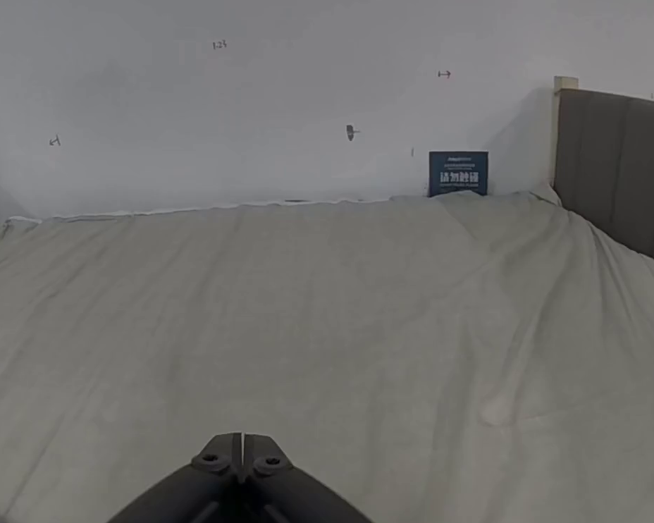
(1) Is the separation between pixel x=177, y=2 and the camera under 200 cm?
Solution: yes
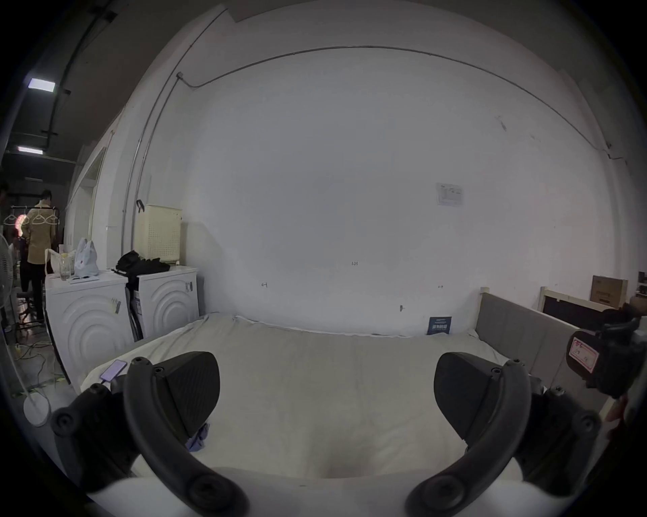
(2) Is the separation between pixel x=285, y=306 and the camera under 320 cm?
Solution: yes
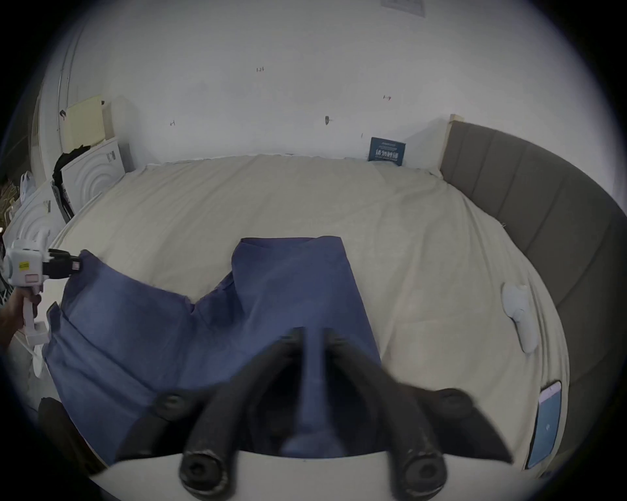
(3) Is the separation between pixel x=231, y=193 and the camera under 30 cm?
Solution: no
